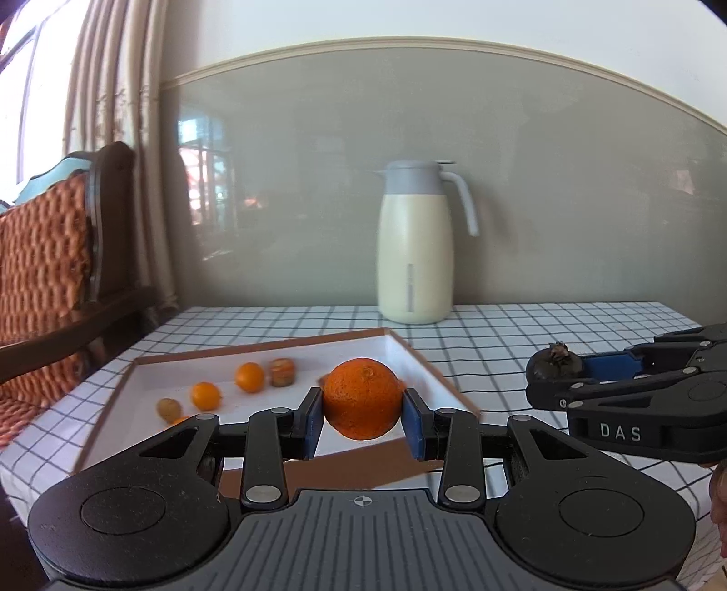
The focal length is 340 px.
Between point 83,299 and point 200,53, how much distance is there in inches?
25.20

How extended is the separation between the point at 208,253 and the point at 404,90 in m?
0.557

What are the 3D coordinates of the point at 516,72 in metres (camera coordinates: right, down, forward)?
(0.331, -0.522, 0.543)

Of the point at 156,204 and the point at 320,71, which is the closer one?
the point at 320,71

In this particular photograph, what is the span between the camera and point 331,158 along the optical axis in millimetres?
640

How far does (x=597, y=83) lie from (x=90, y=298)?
1224 millimetres

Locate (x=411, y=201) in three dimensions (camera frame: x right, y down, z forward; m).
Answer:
(0.077, -0.182, 0.525)

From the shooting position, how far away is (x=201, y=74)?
0.582 meters

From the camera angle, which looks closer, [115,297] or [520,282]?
[115,297]

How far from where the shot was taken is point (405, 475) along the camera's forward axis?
251mm

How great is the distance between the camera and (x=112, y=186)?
54.2 centimetres

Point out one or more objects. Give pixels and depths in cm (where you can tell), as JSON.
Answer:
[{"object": "grey wall panel", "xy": [545, 181], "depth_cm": 61.5}, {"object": "cream jug", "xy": [416, 247], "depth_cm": 53.9}, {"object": "bright window", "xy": [27, 91]}, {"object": "checked cloth", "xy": [522, 336], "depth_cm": 51.1}, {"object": "orange", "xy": [362, 398], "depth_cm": 13.6}]

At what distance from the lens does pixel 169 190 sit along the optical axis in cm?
67.7

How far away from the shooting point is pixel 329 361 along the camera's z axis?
1.419ft

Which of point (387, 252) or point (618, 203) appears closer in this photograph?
point (387, 252)

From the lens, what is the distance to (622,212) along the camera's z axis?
612 mm

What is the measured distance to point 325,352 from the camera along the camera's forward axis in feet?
1.409

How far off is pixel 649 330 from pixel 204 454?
716 mm
